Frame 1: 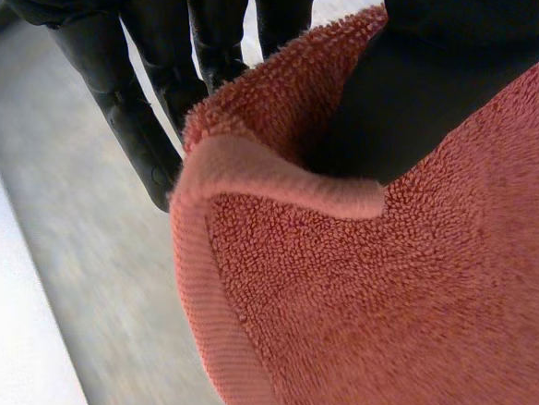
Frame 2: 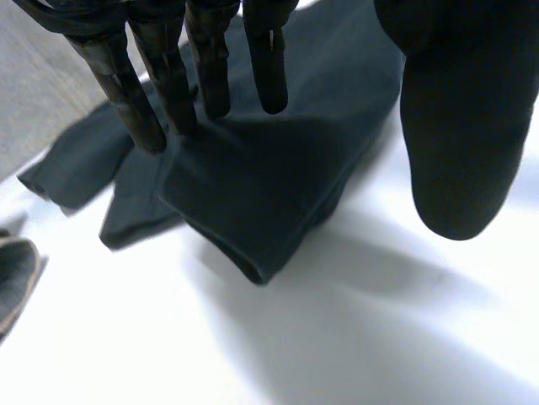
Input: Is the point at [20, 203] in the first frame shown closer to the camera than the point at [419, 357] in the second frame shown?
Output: no
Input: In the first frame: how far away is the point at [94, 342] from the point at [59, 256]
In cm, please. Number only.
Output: 20
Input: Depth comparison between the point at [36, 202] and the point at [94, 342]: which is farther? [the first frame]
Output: point at [36, 202]
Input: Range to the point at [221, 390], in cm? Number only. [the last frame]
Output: 15
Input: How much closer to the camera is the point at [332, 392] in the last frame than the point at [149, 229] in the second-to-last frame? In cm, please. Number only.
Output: 58
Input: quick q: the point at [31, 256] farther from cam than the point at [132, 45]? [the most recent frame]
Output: no
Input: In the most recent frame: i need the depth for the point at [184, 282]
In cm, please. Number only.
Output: 21
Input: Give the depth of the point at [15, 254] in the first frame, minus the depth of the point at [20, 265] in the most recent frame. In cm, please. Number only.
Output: 43
